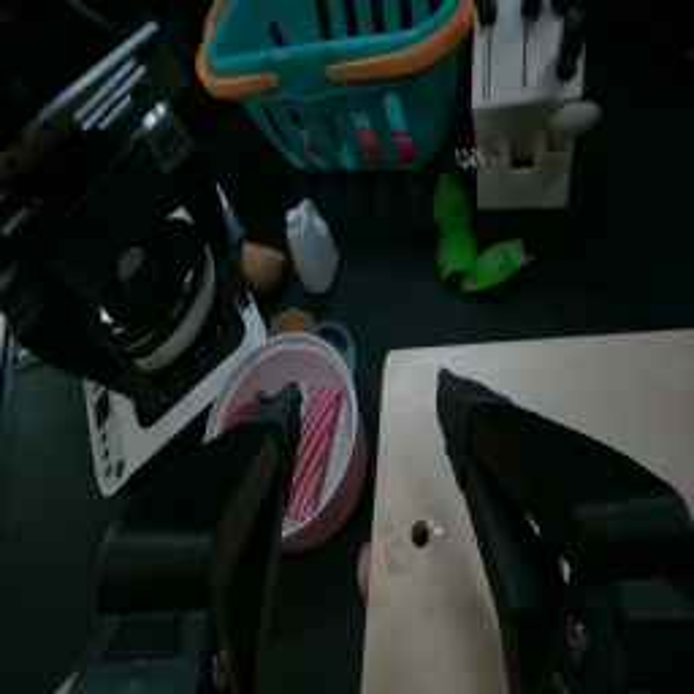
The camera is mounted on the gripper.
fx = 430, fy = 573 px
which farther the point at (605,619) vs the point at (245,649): The point at (245,649).
